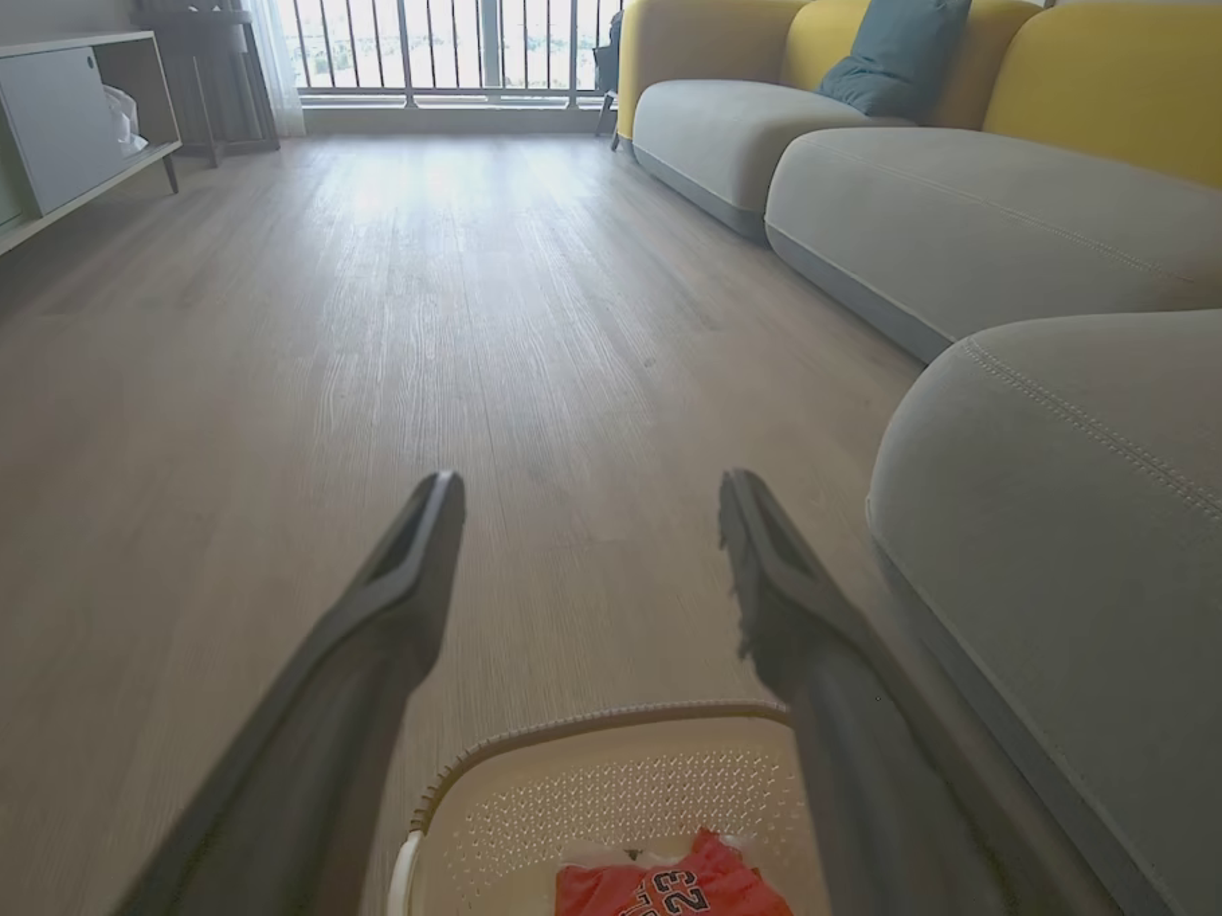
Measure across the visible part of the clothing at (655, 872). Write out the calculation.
Real span ≈ 14.3 cm
Opposite edges: (559, 872), (756, 872)
Span in the image = 756 − 559 = 197 px
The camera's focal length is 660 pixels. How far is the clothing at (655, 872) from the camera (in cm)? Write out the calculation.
Depth = focal length × real span ÷ span in the image = 660 × 14.3 ÷ 197 = 47.9 cm
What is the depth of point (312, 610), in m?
0.707
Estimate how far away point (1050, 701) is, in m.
0.485
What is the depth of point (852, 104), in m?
1.669
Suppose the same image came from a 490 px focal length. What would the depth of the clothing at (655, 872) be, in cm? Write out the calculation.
Depth = focal length × real span ÷ span in the image = 490 × 14.3 ÷ 197 = 35.6 cm
